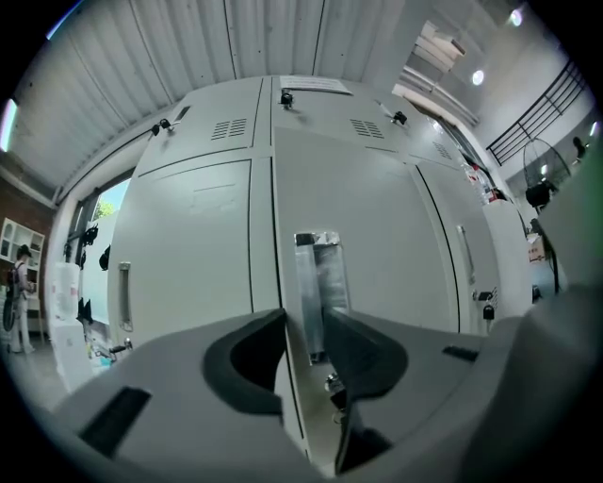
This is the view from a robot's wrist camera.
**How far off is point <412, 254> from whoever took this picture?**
14.6 centimeters

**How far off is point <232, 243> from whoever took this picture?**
15.8 centimeters

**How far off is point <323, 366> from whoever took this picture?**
9.7 centimeters

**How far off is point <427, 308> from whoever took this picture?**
13.9 centimeters

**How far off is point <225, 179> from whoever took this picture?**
18.1 centimeters

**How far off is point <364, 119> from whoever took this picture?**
25.9 centimeters

